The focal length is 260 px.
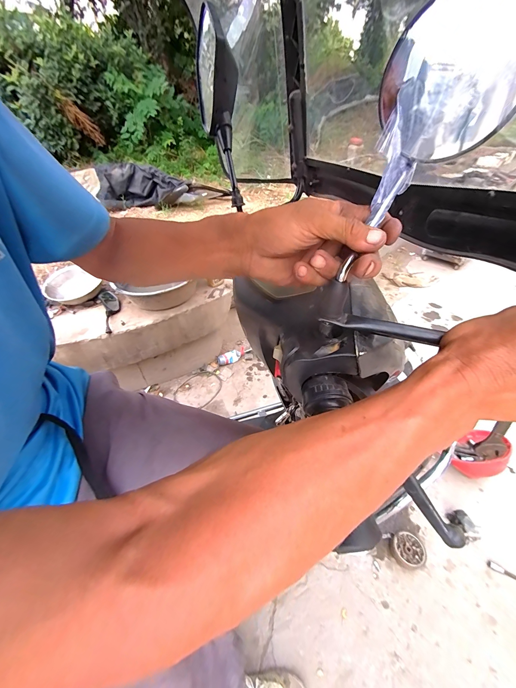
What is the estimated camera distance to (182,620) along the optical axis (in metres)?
0.118

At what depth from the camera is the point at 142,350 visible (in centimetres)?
129.9

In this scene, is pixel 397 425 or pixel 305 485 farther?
pixel 397 425

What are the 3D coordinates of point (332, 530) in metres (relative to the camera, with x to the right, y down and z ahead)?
(0.042, 0.105, 0.148)

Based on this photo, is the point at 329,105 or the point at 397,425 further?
the point at 329,105

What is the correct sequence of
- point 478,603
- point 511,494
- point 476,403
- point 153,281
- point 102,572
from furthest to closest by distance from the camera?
point 511,494 → point 478,603 → point 153,281 → point 476,403 → point 102,572

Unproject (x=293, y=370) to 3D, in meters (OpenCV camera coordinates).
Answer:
(0.034, 0.025, 0.256)

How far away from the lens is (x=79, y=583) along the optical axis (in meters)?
0.113

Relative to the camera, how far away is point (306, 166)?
53.7 cm

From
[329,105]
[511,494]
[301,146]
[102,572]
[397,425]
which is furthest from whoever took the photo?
[511,494]

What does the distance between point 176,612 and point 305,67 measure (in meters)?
0.676

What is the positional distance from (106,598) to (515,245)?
16.14 inches

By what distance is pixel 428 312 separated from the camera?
2057 millimetres

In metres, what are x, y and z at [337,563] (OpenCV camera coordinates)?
(0.277, 0.764, 0.914)

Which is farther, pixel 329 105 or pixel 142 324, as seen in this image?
pixel 142 324

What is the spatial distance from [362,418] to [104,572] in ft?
0.534

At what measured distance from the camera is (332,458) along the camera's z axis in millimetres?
160

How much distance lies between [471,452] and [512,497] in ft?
0.661

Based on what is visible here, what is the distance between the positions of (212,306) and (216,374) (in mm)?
447

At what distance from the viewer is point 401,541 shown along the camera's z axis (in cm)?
91.8

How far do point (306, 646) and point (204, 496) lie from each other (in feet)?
3.321

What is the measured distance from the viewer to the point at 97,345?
1.186 m

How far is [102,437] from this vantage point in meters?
0.373
